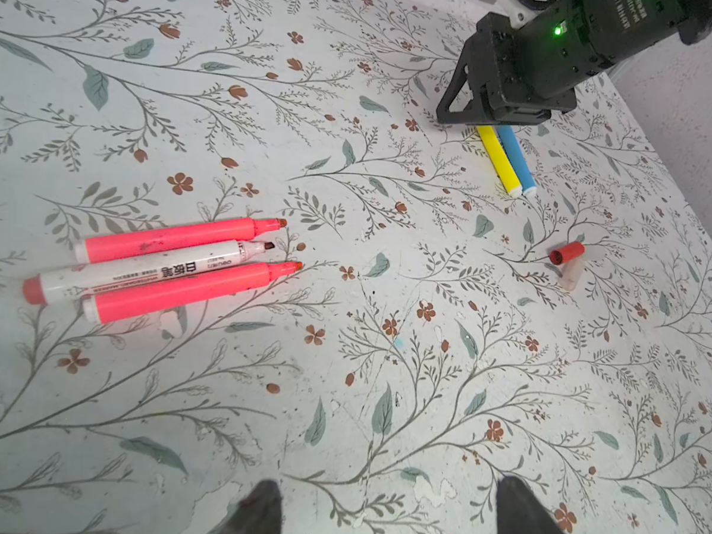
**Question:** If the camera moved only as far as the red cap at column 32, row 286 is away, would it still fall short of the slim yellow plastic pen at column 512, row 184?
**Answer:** Yes

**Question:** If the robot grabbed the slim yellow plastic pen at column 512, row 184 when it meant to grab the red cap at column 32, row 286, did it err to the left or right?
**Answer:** Right

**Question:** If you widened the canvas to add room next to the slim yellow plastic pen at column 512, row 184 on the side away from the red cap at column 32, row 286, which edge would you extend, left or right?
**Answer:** Right

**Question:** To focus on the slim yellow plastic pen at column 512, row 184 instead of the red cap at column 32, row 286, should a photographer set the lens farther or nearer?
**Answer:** Farther

